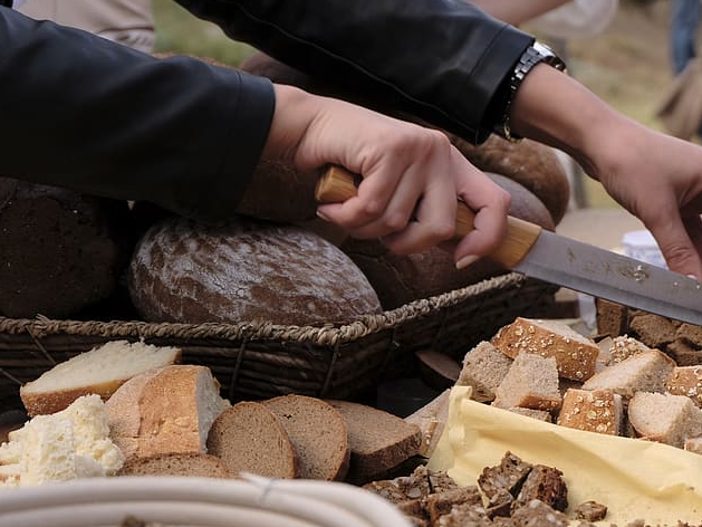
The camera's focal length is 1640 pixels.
| lens-to-round rye bread loaf located at column 244, row 276 distance | 1048 mm |
| the silver wristwatch aperture needed | 36 mm |
| est. distance the silver wristwatch located at column 520, row 75 to the round rye bread loaf located at column 244, row 276 | 233 mm |
